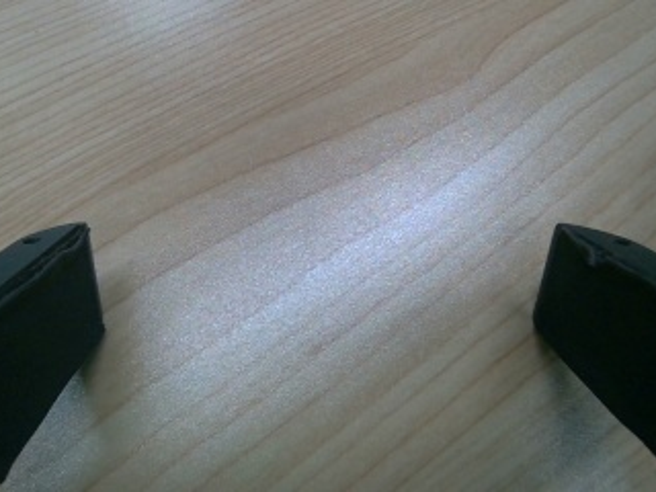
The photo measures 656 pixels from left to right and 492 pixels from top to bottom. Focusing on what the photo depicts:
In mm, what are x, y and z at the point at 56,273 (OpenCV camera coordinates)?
(-44, 4, 68)

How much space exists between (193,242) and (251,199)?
0.017 meters

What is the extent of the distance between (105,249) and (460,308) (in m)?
0.082

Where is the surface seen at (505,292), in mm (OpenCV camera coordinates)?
(40, 10, 104)

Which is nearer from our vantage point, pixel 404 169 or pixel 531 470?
pixel 531 470

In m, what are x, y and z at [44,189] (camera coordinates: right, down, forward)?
(-0.070, -0.014, 0.103)

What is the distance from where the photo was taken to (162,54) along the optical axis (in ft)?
0.402

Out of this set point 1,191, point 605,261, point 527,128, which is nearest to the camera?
point 605,261

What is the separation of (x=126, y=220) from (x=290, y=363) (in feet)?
0.168

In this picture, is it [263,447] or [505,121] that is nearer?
[263,447]

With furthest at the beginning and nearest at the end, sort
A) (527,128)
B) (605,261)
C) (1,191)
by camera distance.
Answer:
1. (527,128)
2. (1,191)
3. (605,261)

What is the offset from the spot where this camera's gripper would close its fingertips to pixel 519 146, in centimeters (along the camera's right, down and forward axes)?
(5.0, -2.8, 0.9)

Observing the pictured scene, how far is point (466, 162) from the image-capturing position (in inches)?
4.61

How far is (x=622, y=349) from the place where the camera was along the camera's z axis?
7.3cm

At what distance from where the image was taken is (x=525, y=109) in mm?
126

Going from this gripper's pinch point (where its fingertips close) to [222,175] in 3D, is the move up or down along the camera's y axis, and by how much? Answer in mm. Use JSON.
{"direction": "up", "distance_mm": 20}

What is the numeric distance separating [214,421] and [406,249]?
57 millimetres

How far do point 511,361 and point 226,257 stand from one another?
66 millimetres

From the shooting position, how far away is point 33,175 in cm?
10.4

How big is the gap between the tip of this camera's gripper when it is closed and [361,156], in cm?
2.6

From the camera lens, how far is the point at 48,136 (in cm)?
10.9

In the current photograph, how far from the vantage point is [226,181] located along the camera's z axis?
109 mm

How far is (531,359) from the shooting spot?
0.099 m

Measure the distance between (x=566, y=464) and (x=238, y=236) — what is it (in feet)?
0.271

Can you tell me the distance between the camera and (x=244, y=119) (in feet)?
0.382

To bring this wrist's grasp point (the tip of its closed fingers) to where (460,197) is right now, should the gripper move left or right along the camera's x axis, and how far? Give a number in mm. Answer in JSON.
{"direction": "right", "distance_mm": 32}
